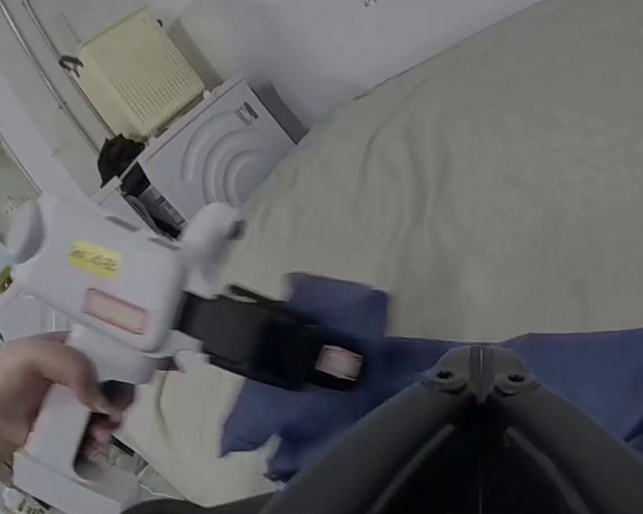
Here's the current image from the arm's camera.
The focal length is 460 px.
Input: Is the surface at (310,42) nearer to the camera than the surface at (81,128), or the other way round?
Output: the surface at (310,42)
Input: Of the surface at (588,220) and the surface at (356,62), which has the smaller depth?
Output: the surface at (588,220)
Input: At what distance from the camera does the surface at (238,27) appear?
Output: 5.5 ft
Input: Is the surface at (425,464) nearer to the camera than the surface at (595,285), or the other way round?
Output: the surface at (425,464)
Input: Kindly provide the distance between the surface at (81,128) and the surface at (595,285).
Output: 7.8 ft
